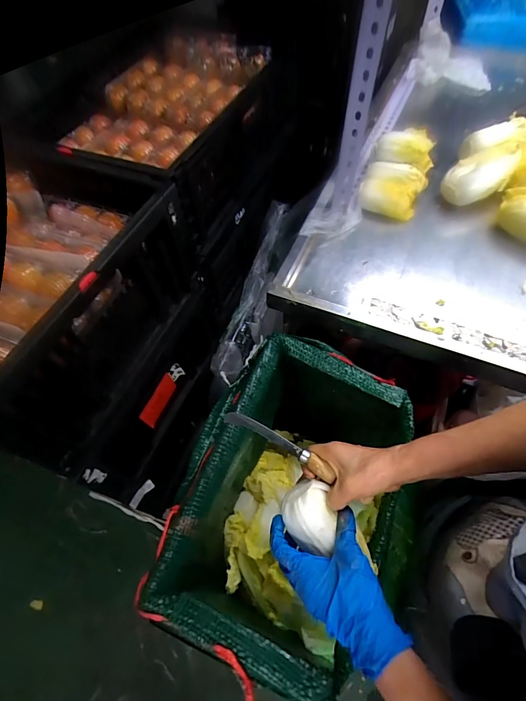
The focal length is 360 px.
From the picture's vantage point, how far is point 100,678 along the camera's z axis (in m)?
0.98

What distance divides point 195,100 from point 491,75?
0.73 meters

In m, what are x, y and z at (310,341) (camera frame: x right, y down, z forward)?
(0.076, -0.014, 0.565)

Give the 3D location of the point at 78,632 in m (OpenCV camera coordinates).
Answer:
(-0.541, 0.826, 1.034)

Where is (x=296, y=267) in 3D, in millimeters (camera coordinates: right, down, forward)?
(60, -148, 634)

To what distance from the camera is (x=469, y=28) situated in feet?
2.83

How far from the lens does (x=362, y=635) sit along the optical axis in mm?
315

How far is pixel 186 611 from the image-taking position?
0.39 meters

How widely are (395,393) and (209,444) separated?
0.901 feet

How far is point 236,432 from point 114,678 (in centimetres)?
100.8

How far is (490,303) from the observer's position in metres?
0.57

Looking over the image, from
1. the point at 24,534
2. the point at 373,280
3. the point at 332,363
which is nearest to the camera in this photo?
the point at 332,363

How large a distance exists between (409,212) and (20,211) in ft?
2.26

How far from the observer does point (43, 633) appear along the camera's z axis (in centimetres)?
103.6

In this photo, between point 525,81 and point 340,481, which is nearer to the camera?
point 340,481

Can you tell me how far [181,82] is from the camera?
803mm

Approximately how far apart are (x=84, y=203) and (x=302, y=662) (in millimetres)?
697

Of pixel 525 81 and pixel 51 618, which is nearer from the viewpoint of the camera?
pixel 525 81

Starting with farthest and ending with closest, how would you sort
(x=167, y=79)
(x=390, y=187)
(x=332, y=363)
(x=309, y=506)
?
(x=167, y=79), (x=390, y=187), (x=332, y=363), (x=309, y=506)

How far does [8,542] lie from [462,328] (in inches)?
58.64

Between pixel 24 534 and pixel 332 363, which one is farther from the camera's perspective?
pixel 24 534

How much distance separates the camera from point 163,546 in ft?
1.37

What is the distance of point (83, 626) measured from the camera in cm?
104.1
